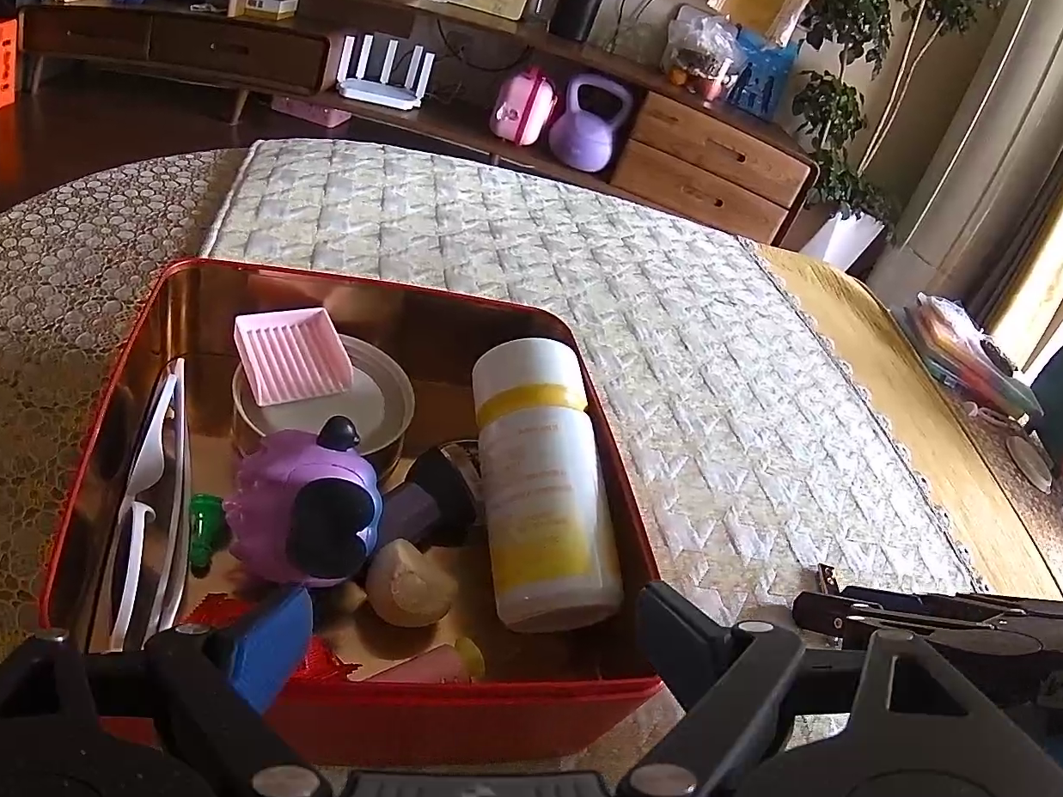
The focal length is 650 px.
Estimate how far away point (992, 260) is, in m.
1.34
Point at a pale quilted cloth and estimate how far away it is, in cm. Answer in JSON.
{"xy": [766, 469], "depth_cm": 36.2}
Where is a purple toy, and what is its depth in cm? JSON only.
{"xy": [302, 512], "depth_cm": 18.6}
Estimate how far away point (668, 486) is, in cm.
32.4
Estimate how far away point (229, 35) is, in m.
1.42
